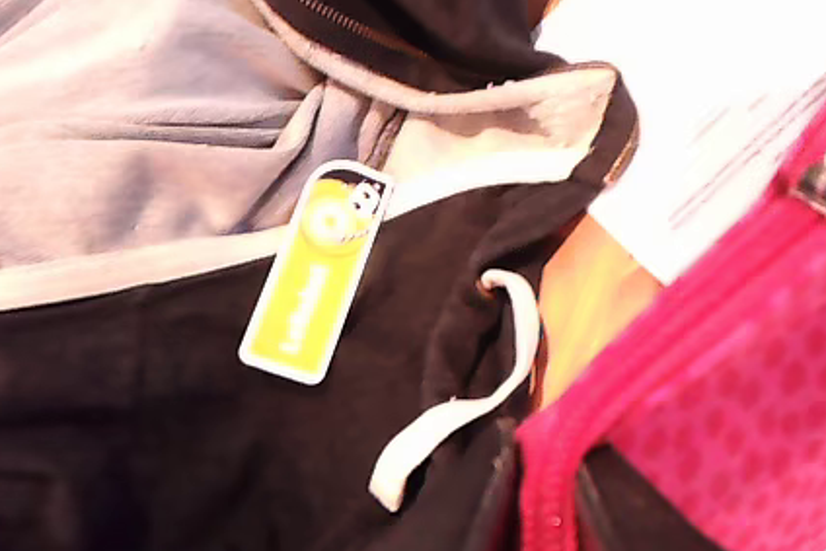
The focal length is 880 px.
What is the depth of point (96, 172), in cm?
33.6
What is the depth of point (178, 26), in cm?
36.0
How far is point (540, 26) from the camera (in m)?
0.432
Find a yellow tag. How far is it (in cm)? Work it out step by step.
Position in the image: (291, 337)
Opposite edges: (277, 375), (354, 163)
Span in the image = sqrt((354 - 277)**2 + (375 - 163)**2) = 226 px
Physical span ~ 10.1 cm
Distance from the camera = focal length * physical span / span in the image = 880 * 10.1 / 226 = 39.3 cm
